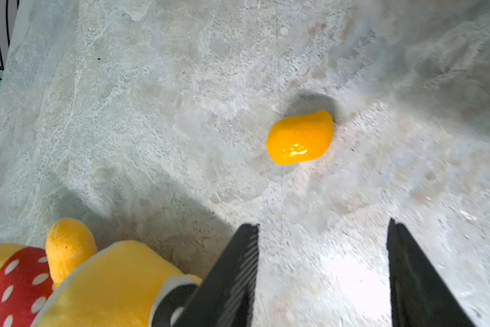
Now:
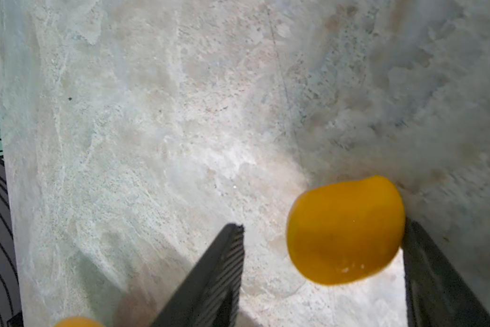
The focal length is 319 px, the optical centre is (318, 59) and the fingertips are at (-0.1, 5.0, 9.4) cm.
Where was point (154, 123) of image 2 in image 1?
[175, 81]
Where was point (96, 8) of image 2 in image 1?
out of view
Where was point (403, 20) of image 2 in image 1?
[347, 34]
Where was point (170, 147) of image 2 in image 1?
[185, 98]
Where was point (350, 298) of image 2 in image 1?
[294, 193]
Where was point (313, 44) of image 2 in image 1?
[299, 41]
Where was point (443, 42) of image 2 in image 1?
[364, 47]
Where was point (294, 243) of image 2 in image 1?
[269, 153]
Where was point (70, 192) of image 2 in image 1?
[72, 135]
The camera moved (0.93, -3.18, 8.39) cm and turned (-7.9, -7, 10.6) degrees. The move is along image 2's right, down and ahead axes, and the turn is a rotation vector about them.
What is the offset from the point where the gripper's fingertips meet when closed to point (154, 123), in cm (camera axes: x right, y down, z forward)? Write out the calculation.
Match in image 1: (175, 81)
Lens distortion: small
Without the rotation = (175, 81) rotated by (7.9, 7, -10.6) degrees = (222, 58)
Parallax in x = 222 - 154 = 68 px
Pixels from centre = 222 - 318 = -96 px
Depth = (focal length * move right - pixels from centre * move ahead) / parallax = (319 * 0.93 - (-96) * 8.39) / 68 = (296.67 - (-805.44)) / 68 = 1102.11 / 68 = 16.2 cm
Right of the camera ≈ -8.4 cm
Down from the camera ≈ 3.0 cm
Offset = (right, down, depth) - fingertips = (-8.4, 3.0, 16.2) - (-0.1, 5.0, 9.4) = (-8.3, -2.0, 6.8) cm
Between the fingers? no
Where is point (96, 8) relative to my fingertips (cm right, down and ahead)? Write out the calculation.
Match in image 1: out of view, so can't triangulate
Estimated depth ≈ 17.8 cm
Right of the camera ≈ -12.5 cm
Down from the camera ≈ -2.7 cm
Offset = (right, down, depth) - fingertips = (-12.5, -2.7, 17.8) - (-0.1, 5.0, 9.4) = (-12.4, -7.7, 8.4) cm
Between the fingers? no
